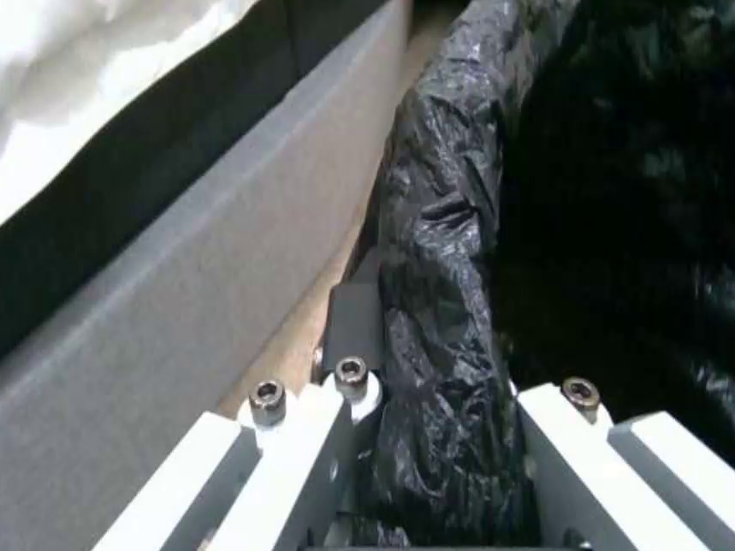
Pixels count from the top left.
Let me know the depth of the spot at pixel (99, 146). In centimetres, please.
The camera is 28.1 centimetres from the spot at pixel (99, 146).
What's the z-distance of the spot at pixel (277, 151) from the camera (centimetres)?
I'd estimate 43.2 centimetres.
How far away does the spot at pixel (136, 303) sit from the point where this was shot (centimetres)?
That's 31.9 centimetres.
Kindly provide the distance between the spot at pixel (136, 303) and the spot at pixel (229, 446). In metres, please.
About 0.281 metres, straight-line.
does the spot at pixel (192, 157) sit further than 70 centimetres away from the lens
Nope
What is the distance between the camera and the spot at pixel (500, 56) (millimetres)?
I'd say 129 millimetres.
